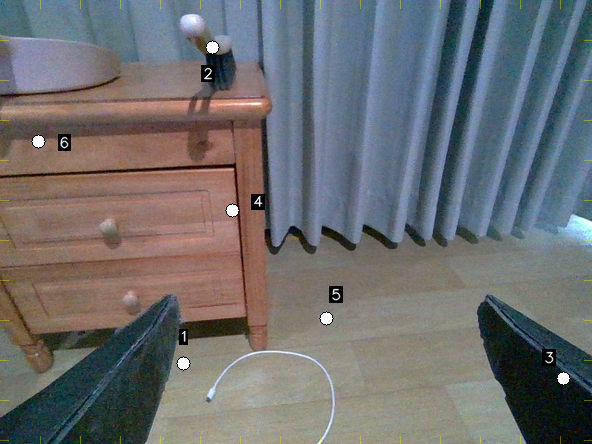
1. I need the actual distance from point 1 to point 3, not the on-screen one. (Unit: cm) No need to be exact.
77
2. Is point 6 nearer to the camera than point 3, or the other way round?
point 3
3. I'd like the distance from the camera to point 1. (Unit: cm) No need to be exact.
74
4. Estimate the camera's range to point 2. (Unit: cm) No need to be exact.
51
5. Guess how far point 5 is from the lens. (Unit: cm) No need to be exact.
86
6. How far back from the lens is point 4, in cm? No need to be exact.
56
